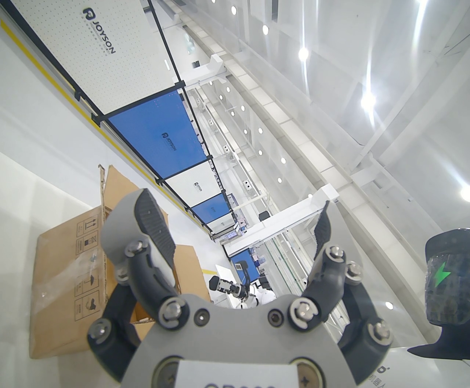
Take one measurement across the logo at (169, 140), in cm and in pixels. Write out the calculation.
Real size ~ 36.4 cm
Edges: (163, 132), (176, 150)
Apparent size = sqrt((176 - 163)**2 + (150 - 132)**2) = 22 px
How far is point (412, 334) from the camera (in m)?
6.089
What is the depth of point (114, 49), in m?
1.645
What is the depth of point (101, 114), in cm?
209.4
